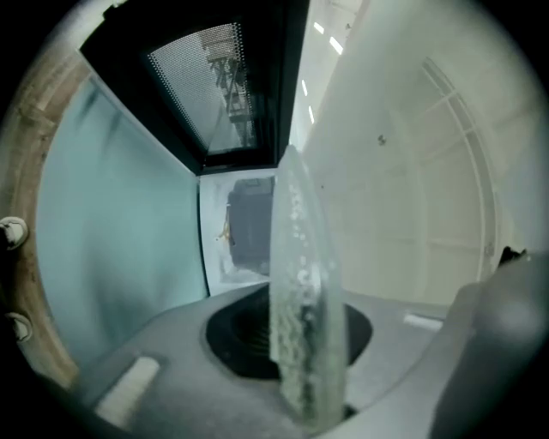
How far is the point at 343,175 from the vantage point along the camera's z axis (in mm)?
3585

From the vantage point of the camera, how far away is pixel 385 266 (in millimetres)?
2389

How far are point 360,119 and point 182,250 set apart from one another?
12.051 feet

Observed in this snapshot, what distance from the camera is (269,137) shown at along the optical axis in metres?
0.21

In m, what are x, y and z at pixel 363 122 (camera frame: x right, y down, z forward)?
(1.909, -2.184, 2.228)

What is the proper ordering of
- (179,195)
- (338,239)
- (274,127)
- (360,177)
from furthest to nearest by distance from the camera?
(338,239) > (360,177) > (179,195) > (274,127)

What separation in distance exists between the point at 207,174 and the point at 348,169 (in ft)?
12.99

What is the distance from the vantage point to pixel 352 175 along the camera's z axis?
10.699 ft

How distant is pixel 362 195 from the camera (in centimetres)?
302.5

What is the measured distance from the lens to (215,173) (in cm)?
31.0

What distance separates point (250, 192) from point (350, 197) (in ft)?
12.08

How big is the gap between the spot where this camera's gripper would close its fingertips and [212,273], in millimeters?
306

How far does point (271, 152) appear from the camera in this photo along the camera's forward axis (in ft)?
0.81

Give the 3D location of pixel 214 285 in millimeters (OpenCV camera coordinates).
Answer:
(-183, 192, 320)

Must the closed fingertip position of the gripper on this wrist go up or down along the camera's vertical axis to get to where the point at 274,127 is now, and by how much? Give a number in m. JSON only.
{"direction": "up", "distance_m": 0.196}

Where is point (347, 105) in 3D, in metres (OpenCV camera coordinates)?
(1.468, -2.424, 2.043)

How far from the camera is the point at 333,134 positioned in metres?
2.83

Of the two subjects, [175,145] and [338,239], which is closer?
[175,145]

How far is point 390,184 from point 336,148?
181.3 cm

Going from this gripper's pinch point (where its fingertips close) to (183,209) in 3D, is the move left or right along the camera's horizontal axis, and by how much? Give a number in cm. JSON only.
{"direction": "left", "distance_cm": 22.2}

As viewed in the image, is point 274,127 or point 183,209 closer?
point 274,127

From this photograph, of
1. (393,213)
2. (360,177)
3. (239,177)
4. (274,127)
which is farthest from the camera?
(360,177)

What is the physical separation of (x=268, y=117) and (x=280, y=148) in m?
0.08

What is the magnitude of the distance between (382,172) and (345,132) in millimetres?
1365

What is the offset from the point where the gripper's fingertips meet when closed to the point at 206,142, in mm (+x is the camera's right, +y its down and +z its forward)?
(-144, -195, 94)

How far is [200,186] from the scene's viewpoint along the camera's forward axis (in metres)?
0.30

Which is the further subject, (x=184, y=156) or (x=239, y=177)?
(x=239, y=177)
